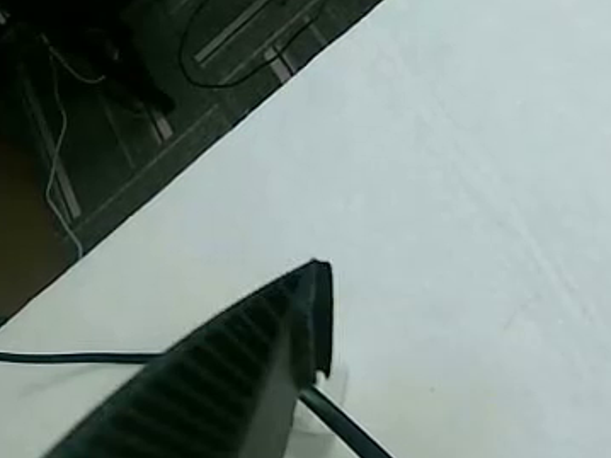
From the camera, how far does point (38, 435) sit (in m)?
0.403

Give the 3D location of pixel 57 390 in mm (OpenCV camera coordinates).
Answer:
(-124, 81, 405)

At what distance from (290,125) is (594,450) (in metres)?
0.201

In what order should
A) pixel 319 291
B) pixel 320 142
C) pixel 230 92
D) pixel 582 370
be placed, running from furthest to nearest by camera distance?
pixel 230 92 > pixel 320 142 > pixel 582 370 > pixel 319 291

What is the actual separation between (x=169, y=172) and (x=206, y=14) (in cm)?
34.0

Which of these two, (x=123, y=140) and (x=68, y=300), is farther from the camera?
(x=123, y=140)

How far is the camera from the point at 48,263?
1509 millimetres

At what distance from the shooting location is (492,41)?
0.329 m

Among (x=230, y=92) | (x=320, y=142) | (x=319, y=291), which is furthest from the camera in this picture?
(x=230, y=92)

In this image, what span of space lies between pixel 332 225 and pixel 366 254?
0.92 inches

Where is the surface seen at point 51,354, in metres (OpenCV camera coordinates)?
(-0.127, 0.063, 0.407)

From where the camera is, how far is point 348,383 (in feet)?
1.054

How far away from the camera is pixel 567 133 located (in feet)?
0.982

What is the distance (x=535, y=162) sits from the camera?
0.303 meters

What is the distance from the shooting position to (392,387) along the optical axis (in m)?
0.310

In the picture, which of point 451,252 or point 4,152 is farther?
point 4,152

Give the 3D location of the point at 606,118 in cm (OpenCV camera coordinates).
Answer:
(11.9, -4.4, 29.3)

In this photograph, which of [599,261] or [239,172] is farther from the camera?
[239,172]

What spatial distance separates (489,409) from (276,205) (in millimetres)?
139

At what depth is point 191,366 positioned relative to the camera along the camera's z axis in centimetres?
10.9

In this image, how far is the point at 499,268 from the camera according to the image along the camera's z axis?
29.9 cm

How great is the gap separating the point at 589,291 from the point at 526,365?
0.118 ft

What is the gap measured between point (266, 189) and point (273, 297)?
245mm
